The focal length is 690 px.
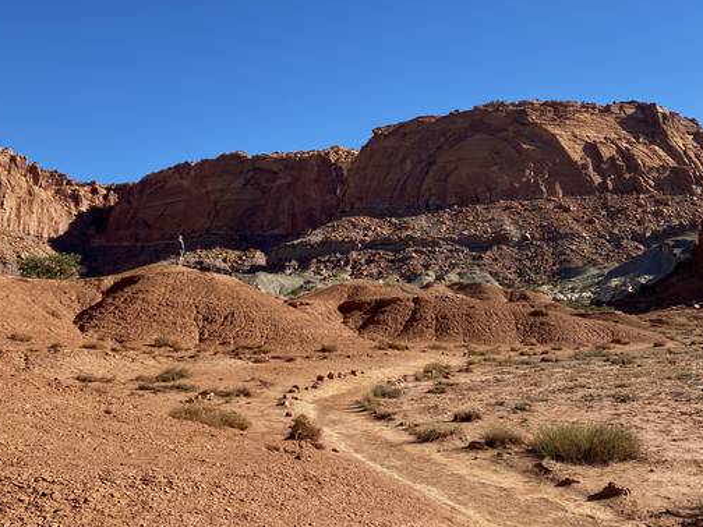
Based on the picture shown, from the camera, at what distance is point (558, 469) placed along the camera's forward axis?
9.75 m

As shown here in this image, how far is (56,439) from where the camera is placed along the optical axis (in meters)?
6.77

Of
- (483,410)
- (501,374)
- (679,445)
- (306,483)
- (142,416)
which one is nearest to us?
(306,483)

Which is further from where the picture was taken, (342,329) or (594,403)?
(342,329)

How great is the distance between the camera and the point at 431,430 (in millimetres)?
12410

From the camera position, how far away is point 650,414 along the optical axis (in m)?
13.5

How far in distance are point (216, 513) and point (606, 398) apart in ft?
41.5

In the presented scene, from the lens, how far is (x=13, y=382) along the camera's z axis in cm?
860

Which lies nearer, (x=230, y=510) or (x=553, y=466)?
(x=230, y=510)

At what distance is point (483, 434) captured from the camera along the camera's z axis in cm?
1222

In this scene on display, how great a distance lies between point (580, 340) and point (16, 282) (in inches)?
1112

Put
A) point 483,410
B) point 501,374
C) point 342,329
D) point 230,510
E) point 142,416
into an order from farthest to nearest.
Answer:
point 342,329 → point 501,374 → point 483,410 → point 142,416 → point 230,510

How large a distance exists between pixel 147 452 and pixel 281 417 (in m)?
7.59

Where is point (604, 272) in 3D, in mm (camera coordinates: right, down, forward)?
(26342, 934, 71399)

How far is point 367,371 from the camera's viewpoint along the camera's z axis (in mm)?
25587

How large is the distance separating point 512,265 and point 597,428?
68.9m

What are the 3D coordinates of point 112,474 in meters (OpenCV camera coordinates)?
(-1.99, 1.76, 5.82)

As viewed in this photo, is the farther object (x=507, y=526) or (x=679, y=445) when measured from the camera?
(x=679, y=445)

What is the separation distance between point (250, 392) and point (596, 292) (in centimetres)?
5418

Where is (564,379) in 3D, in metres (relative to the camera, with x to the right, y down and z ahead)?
(6.16, 3.36, 20.02)

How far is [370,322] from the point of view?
38.7 m

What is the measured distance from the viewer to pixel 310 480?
7154 mm

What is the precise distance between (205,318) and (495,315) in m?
16.6
